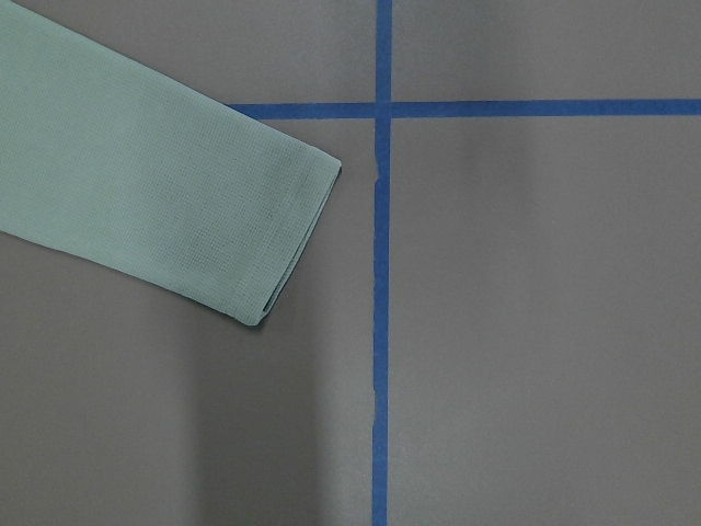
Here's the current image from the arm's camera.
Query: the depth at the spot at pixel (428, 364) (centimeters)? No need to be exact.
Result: About 33 centimeters.
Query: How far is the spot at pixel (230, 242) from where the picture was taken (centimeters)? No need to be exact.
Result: About 34 centimeters.
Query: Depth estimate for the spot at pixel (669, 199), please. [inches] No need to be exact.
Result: About 13 inches.
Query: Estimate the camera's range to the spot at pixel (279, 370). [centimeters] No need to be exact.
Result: About 34 centimeters.
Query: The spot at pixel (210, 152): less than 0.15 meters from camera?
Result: No.
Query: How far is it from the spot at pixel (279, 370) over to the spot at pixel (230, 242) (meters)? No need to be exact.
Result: About 0.09 meters.
